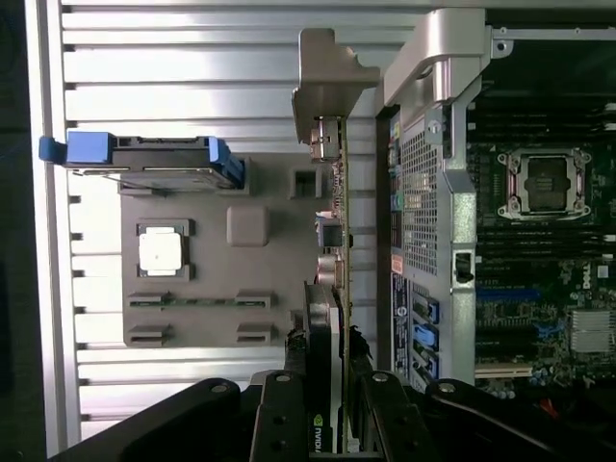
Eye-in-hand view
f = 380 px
### By what amount is the surface at column 565, row 122 deeper than the silver bracket @ column 327, row 73? [centimetres]
27.9 cm.

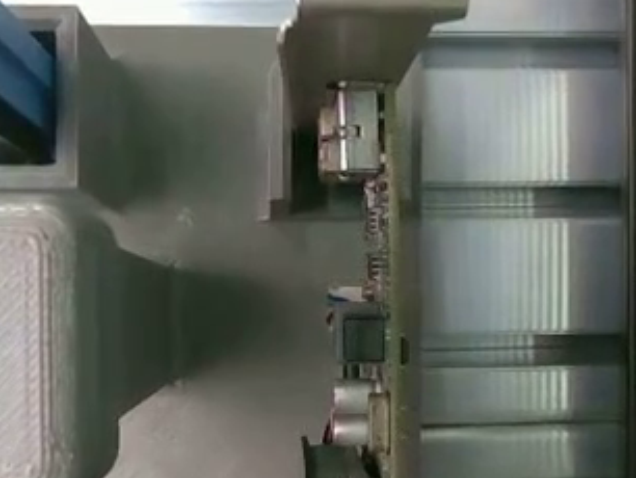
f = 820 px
### By what amount is the surface at column 495, row 38 deeper than the gpu @ column 362, row 431? [centimetres]
7.4 cm.

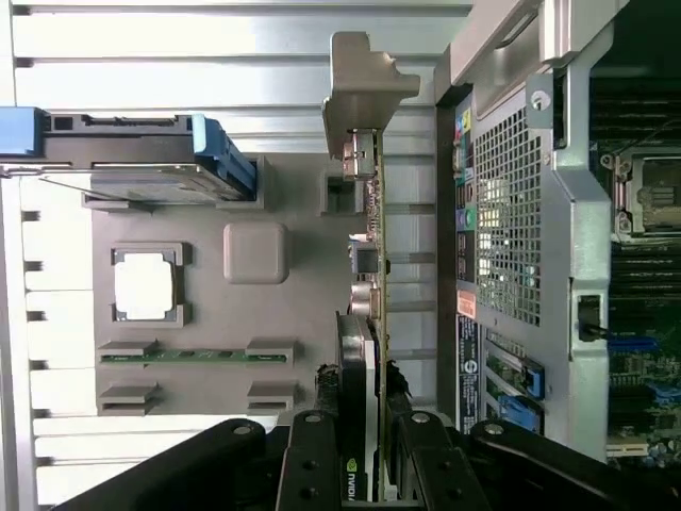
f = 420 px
### By what amount is the grey plastic holder tray @ column 288, row 308 deeper than the gpu @ column 361, row 352? [centimetres]
19.7 cm.

